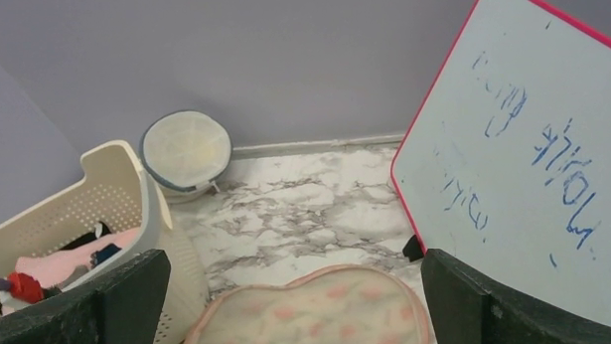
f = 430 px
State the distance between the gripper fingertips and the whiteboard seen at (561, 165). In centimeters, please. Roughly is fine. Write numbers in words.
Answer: thirty-two centimetres
